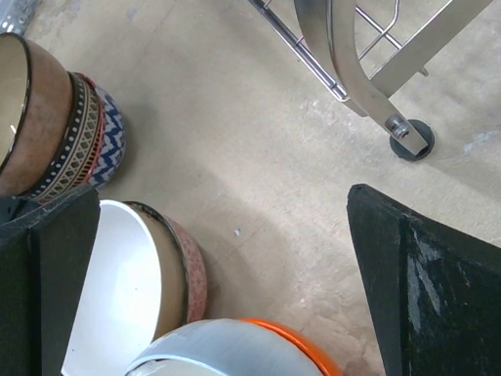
gripper lateral delta to the patterned bowl near (x=111, y=155) (inches; count right as positive): -3.6
side offset from the gripper to the tan bowl near (x=31, y=73) (inches; count right as positive): -5.2
forward reach from the gripper tips to the tan bowl near (x=31, y=73) (inches): 5.5
measured depth of the patterned bowl near (x=111, y=155) (inches): 13.6
axial distance tip to the white bowl near (x=132, y=307) (inches): 0.9
sideways alignment to the white bowl near (x=132, y=307) (inches; use signs: + is right): -2.7
